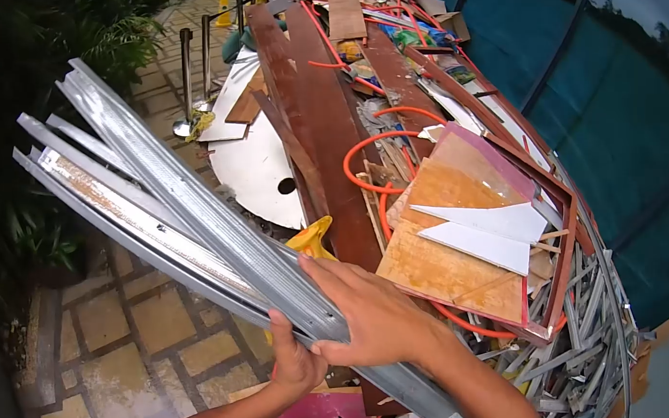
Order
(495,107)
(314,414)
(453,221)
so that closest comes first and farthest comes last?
(453,221)
(314,414)
(495,107)

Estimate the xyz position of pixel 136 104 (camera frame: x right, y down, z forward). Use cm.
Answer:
(-188.6, -106.8, 230.1)

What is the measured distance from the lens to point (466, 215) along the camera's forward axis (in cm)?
95.8

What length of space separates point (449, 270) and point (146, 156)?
873 mm

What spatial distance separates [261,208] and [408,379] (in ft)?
4.974

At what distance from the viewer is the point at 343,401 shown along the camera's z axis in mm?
1217

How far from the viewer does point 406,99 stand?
142.5 centimetres

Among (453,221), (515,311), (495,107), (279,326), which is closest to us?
(279,326)

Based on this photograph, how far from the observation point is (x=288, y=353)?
1.048ft

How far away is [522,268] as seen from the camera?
2.757 feet

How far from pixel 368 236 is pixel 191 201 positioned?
888 mm

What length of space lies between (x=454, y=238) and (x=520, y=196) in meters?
0.431

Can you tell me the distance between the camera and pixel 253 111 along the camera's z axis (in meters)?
2.186

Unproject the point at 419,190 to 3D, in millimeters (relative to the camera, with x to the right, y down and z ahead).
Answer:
(301, -66, 1019)

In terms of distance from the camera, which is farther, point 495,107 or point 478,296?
point 495,107

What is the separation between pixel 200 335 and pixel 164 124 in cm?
185.1

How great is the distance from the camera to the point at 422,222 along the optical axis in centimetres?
96.3

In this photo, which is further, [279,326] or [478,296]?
[478,296]

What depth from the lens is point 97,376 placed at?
94.2cm

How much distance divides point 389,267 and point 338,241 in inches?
15.46

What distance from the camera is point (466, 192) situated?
1.008 meters

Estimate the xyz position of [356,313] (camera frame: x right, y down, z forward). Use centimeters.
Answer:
(2.4, 10.9, 29.8)

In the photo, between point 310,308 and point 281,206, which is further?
point 281,206
